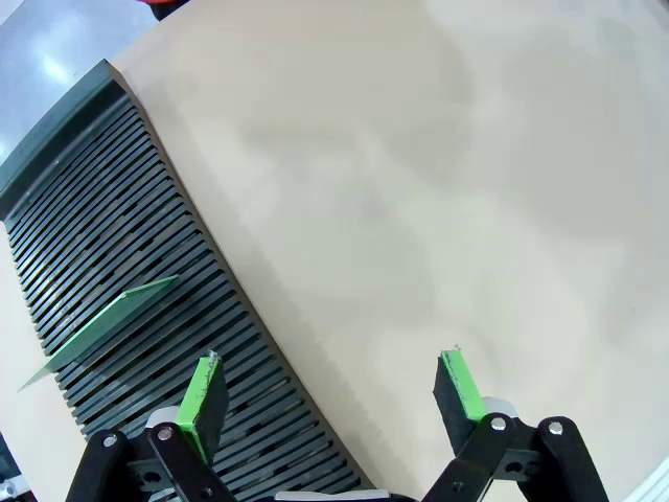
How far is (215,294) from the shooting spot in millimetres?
233

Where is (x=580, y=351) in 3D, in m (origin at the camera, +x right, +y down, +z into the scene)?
(0.176, 0.068, 0.224)

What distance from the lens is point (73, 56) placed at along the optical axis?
53.57 inches

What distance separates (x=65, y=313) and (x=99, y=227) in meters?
0.075

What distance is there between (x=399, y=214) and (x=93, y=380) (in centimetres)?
25.6

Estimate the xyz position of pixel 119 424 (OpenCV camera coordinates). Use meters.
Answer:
(-0.157, 0.123, 0.227)

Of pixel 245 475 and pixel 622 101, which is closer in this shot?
pixel 245 475

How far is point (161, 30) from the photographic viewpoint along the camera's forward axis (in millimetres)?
293

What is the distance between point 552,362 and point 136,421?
0.965ft

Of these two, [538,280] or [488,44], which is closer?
[538,280]

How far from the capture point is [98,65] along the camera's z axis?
0.239 metres

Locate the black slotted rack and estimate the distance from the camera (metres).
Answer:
(114, 209), 0.246 metres

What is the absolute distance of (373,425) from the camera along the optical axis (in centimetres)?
23.2

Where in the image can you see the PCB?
[104, 321]

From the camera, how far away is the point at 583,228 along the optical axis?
235 millimetres

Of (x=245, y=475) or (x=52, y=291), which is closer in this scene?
(x=245, y=475)

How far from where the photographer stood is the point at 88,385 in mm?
236

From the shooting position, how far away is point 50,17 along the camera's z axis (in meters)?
1.457

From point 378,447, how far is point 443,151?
207 mm
